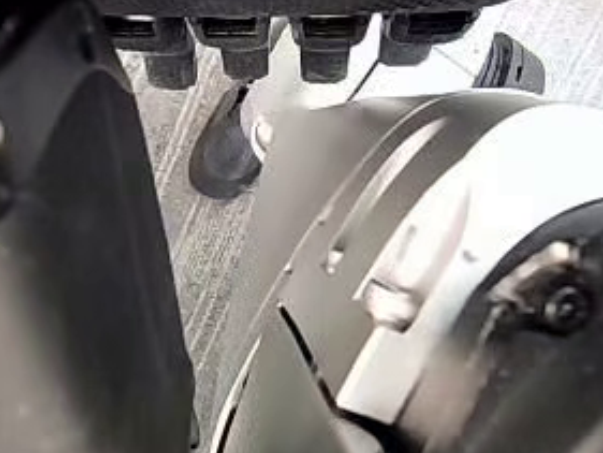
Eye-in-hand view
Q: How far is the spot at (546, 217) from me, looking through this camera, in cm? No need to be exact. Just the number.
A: 11
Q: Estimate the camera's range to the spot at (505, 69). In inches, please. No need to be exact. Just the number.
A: 23
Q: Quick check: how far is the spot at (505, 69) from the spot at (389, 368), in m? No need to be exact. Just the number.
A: 0.53
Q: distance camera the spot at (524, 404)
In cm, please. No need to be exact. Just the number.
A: 8
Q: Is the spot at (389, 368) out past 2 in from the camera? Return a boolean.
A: true
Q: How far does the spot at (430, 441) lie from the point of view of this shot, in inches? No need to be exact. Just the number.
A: 4
